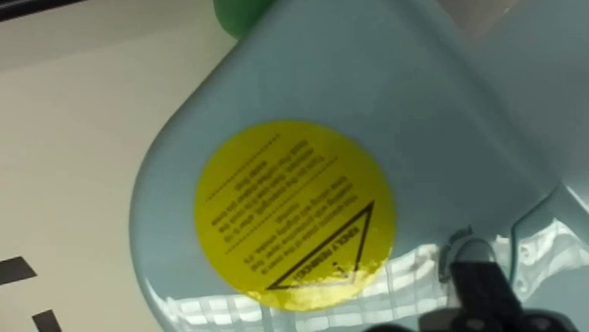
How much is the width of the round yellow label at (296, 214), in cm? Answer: 6.4
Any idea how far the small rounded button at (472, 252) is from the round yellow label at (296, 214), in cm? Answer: 5.7
